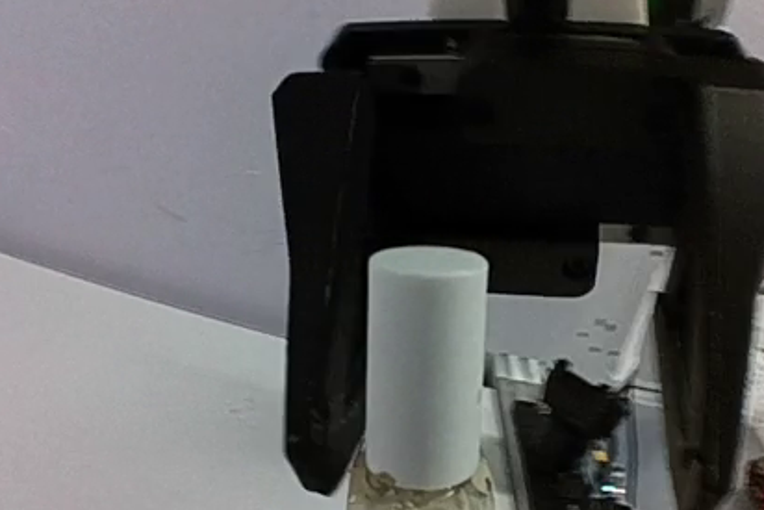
The white cap @ (429, 290) measures 1.5 centimetres across.
The physical length of the white cap @ (429, 290) comes to roughly 3.2 centimetres.
